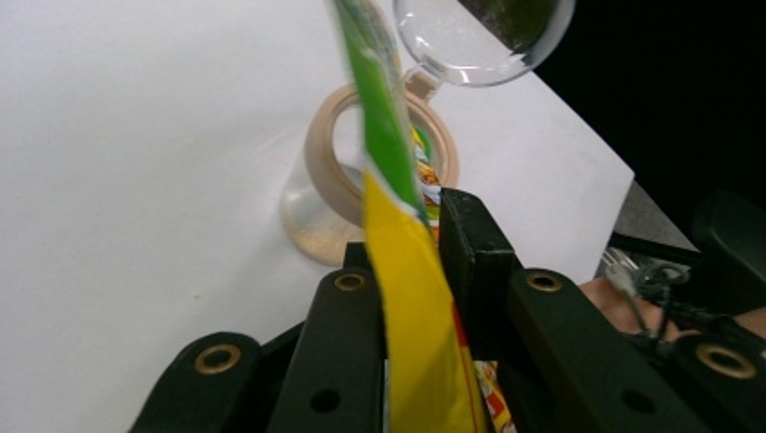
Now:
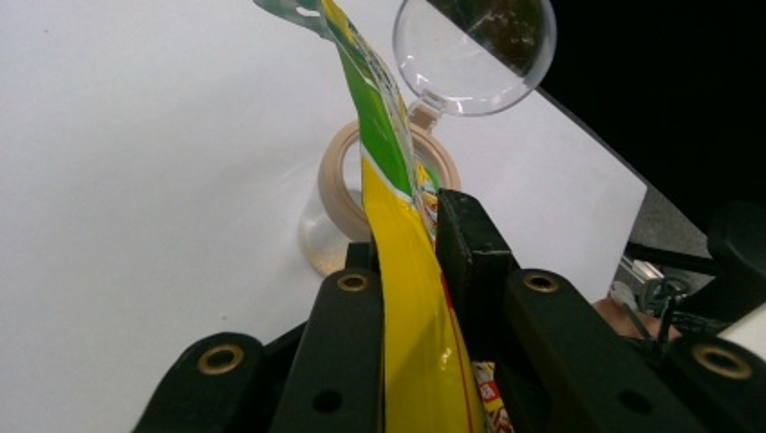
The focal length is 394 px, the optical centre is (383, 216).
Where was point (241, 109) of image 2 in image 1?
[218, 68]
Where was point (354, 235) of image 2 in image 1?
[344, 211]
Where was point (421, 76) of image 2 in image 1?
[422, 40]
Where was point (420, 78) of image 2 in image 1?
[420, 42]
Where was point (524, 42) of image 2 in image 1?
[539, 5]
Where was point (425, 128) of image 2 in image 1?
[422, 98]
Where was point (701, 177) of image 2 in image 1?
[675, 168]
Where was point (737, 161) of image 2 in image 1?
[711, 153]
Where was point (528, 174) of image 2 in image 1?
[520, 155]
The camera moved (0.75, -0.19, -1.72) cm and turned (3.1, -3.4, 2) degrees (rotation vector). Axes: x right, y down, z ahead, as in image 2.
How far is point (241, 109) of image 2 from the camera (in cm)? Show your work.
Same point in image 1: (218, 68)
Lens distortion: small
Corrected for the turn = (218, 68) rotated by (-3.1, 3.4, -2) degrees = (243, 100)
Disparity in y = 100 - 109 = -9 px, too small to triangulate
Depth by eye ~ 30.4 cm
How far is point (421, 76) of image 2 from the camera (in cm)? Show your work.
Same point in image 1: (422, 40)
Lens distortion: small
Corrected for the turn = (422, 40) rotated by (-3.1, 3.4, -2) degrees = (439, 62)
Disparity in x = 439 - 421 = 18 px
Pixels from centre = 439 - 383 = 56 px
Depth = (focal length * move right - pixels from centre * move ahead) / disparity = (394 * 0.75 - 56 * (-1.72)) / 18 = (295.5 - (-96.32)) / 18 = 391.82 / 18 = 21.8 cm
